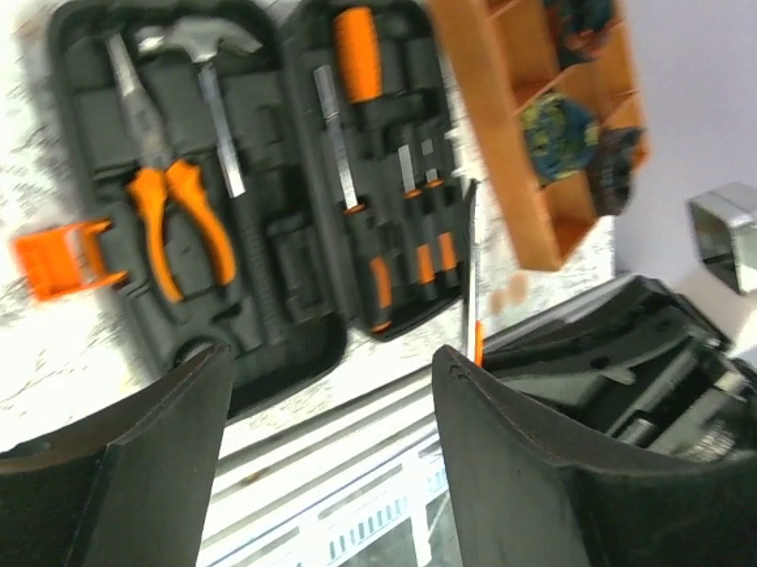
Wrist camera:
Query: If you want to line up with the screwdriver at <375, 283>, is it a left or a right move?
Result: Right.
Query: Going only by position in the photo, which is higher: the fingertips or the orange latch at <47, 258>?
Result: The orange latch at <47, 258>.
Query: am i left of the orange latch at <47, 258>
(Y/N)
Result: N.
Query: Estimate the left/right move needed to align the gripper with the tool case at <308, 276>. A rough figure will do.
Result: 2cm to the left.
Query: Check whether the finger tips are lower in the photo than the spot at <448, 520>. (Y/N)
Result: N.
